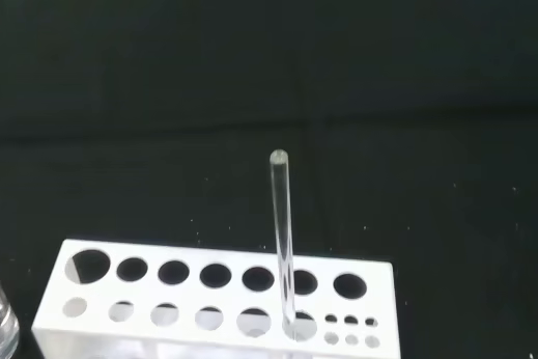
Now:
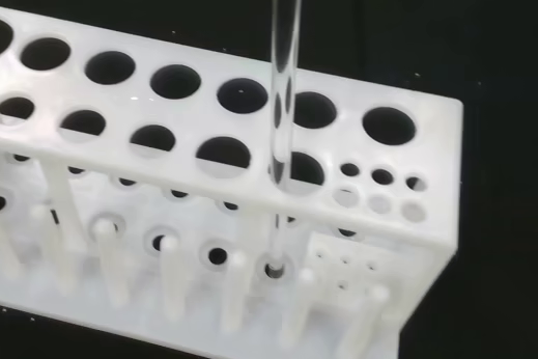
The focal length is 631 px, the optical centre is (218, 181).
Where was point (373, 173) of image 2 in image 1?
[345, 319]
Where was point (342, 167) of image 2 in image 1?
[326, 318]
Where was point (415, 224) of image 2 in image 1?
[374, 349]
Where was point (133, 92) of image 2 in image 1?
[191, 287]
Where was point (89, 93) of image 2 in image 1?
[164, 292]
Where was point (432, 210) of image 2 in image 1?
[383, 338]
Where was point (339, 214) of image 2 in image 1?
[329, 351]
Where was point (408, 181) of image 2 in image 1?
[366, 321]
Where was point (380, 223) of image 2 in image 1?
[354, 351]
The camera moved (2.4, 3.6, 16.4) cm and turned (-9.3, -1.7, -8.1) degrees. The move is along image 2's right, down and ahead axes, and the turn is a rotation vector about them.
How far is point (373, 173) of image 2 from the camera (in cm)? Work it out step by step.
In image 1: (345, 319)
Lens distortion: small
With the camera's turn undone = (345, 319) rotated by (9.3, 1.7, 8.1) degrees = (348, 233)
Shift in y = 233 - 173 = 60 px
Pixels from centre = 233 - 181 = 52 px
Depth = (focal length * move down - pixels from centre * move ahead) / shift = (631 * 3.6 - 52 * 16.4) / 60 = (2271.6 - 852.8) / 60 = 1418.8 / 60 = 23.6 cm
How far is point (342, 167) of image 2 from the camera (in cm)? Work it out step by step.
In image 1: (326, 318)
Lens distortion: small
With the camera's turn undone = (326, 318) rotated by (9.3, 1.7, 8.1) degrees = (330, 229)
Shift in y = 229 - 167 = 62 px
Pixels from centre = 229 - 181 = 48 px
Depth = (focal length * move down - pixels from centre * move ahead) / shift = (631 * 3.6 - 48 * 16.4) / 62 = (2271.6 - 787.2) / 62 = 1484.4 / 62 = 23.9 cm
